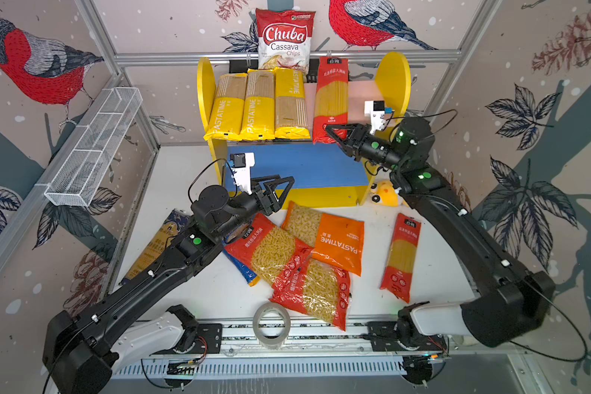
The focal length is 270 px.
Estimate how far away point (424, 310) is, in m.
0.613
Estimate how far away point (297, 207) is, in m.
0.980
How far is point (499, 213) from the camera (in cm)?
80.8
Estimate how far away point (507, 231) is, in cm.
78.3
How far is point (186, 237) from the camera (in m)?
0.538
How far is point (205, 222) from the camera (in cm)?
49.5
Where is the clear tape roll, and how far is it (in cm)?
(276, 305), 76.4 cm
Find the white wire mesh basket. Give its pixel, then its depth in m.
(110, 124), 0.870 m
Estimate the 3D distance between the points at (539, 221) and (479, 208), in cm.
20.0
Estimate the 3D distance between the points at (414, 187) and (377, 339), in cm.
45.6
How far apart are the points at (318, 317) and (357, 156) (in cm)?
46.8
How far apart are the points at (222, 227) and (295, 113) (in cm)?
34.4
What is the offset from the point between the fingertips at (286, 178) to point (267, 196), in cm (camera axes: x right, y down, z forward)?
-4.6, 3.5, -7.4
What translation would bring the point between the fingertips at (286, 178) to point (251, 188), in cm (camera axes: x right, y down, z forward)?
-8.0, 1.8, -5.9
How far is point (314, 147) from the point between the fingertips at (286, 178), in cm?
10.2
